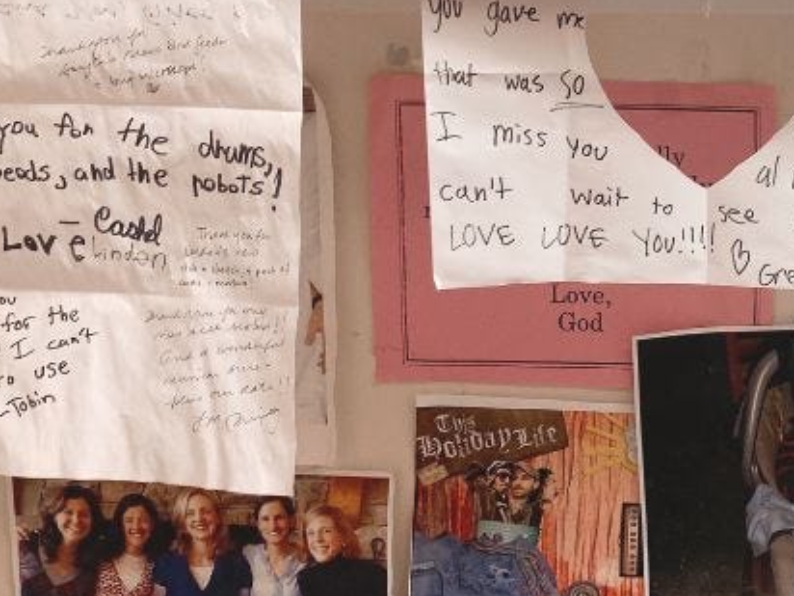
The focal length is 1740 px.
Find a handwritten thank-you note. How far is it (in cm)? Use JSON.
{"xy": [81, 180], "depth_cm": 79.5}
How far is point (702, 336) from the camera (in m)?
0.917
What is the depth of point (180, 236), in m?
0.800
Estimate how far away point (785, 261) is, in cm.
82.5
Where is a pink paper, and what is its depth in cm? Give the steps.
Pixel: (542, 311)
Edges: (376, 307), (769, 134)
Size in pixels = sqrt((769 - 376)**2 + (307 - 134)**2) = 429 px
Actual size ~ 22.6 cm
Distance from the camera = focal length * actual size / size in pixels = 1740 * 22.6 / 429 = 91.7 cm
